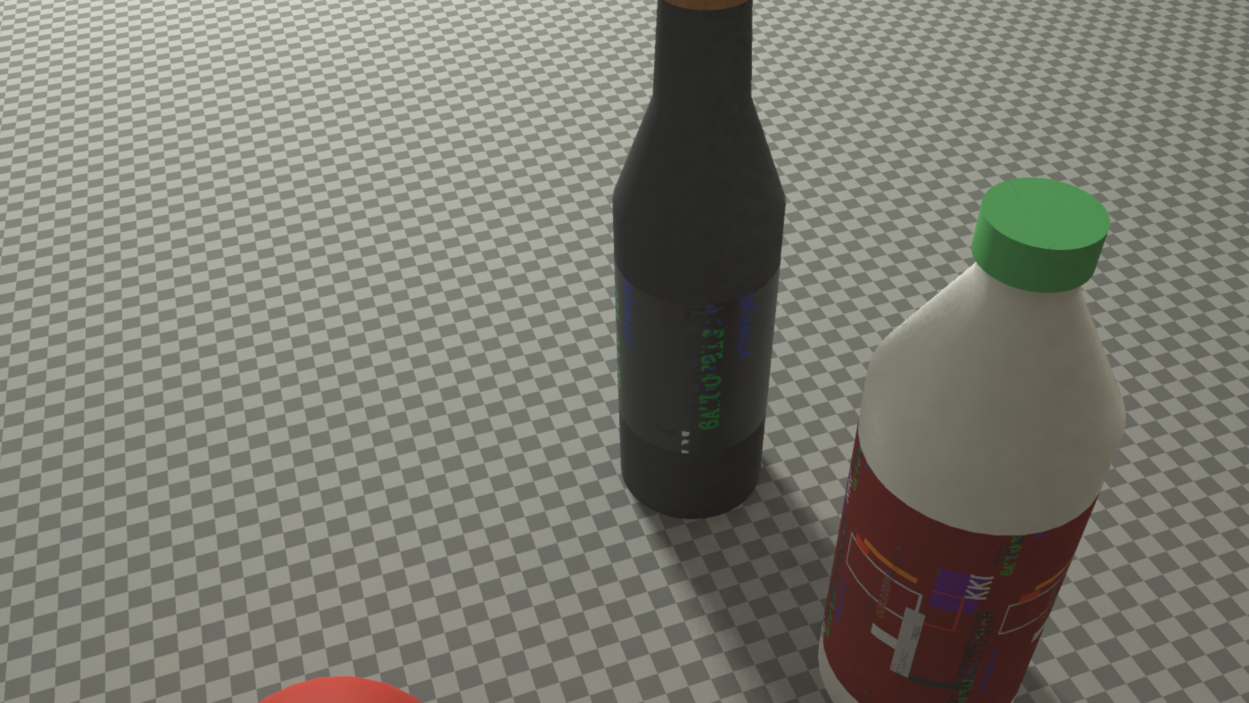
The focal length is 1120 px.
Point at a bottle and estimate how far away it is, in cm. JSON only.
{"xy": [975, 463], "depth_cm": 28.7}
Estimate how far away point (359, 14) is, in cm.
80.3
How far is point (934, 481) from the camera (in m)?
0.295
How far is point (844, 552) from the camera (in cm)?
35.4
